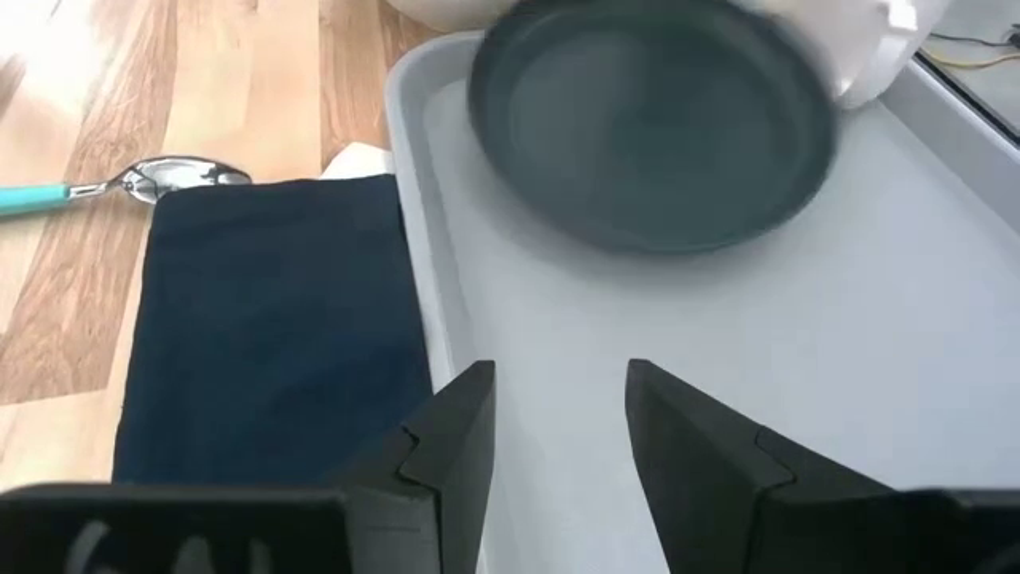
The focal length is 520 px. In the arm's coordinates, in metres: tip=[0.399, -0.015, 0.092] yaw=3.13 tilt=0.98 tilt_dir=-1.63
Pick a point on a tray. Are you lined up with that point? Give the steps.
Tray: at (837, 326)
Where the gripper would land if lowered vertically: (519, 504)
Gap right in the image: about 0.155 m
Gap up in the image: about 0.084 m
Image right, in the arm's axes = (cos(yaw), sin(yaw)) = (cos(3.13), sin(3.13)) = (-1.000, 0.012)
Image up, in the arm's axes = (-sin(yaw), cos(yaw)) = (-0.012, -1.000)
Move = gap right * image right + gap up * image up = 0.155 * (-1.000, 0.012) + 0.084 * (-0.012, -1.000) = (-0.156, -0.082) m
Target = tip + move = (0.399, -0.015) + (-0.156, -0.082) = (0.243, -0.097) m
Length of the move = sqrt((-0.156)^2 + (-0.082)^2) = 0.176 m
Lined up (within 0.02 m)? 0.176 >= 0.02, so no
